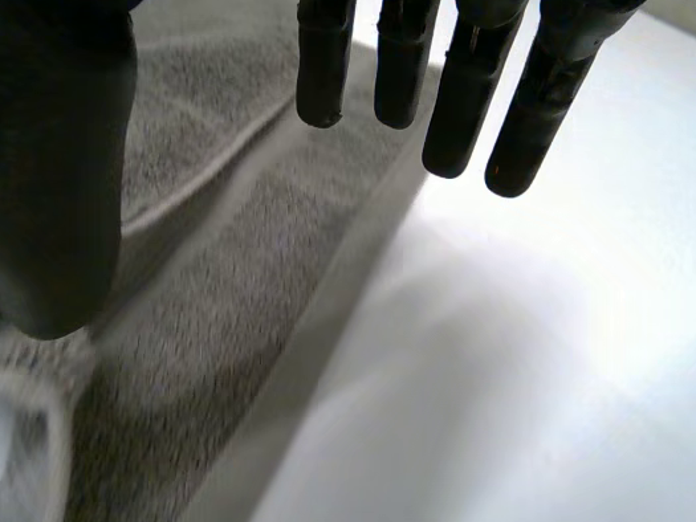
Input: Which is the far one, the surface at 296,428 or the surface at 666,20?
Output: The surface at 666,20
Input: Estimate how far from the lens the surface at 462,188 is. I need it in centimeters. Roughly is fine.
Output: 37 cm
Input: Now find how far the surface at 615,444 is from the surface at 666,20. I need it in centimeters. Roughly is fine.
Output: 56 cm
Input: How far is the surface at 615,444 from where the picture was taken in centimeters? Roughly is fine.
Output: 29 cm
